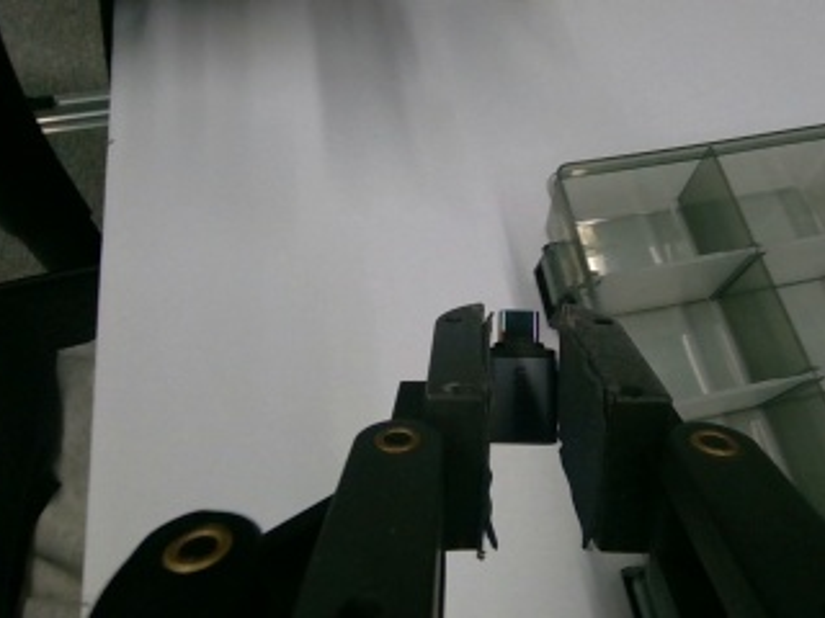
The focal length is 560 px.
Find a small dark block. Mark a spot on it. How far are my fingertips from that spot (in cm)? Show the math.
Where the fingertips would meet: at (510, 341), depth ≈ 11.2 cm
Small dark block: at (519, 374), depth ≈ 9.1 cm
Ahead = object depth - fingertip depth = 9.1 - 11.2 = -2.1 cm
Right of the fingertips ≈ 0.0 cm
Down from the fingertips ≈ 0.4 cm
Total distance = √(ahead² + right² + down²) = √((-2.1)² + 0.0² + 0.4²) = 2.1 cm
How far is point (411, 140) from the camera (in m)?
0.27
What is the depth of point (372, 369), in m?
0.23
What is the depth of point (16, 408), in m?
0.25
